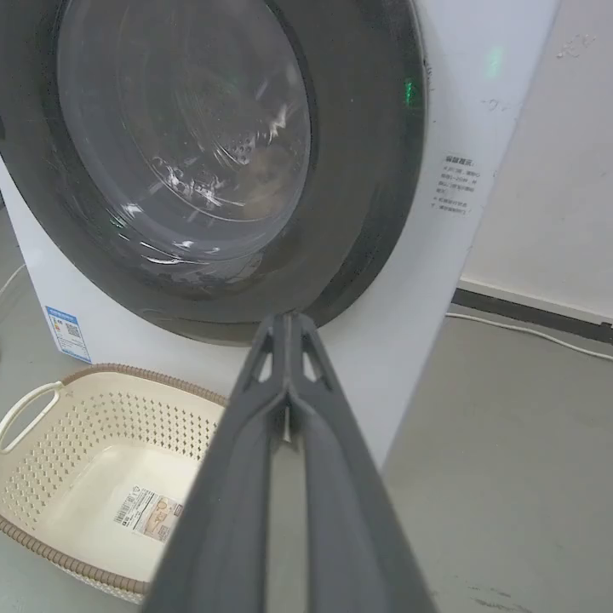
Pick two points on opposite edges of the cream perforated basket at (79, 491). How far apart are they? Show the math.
True size ≈ 25.0 cm
Opposite edges: (50, 561), (131, 367)
Apparent size = √((131 − 50)² + (561 − 367)²) = 210 px
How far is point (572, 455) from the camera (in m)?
0.684
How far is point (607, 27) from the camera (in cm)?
63.3
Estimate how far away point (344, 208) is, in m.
0.346
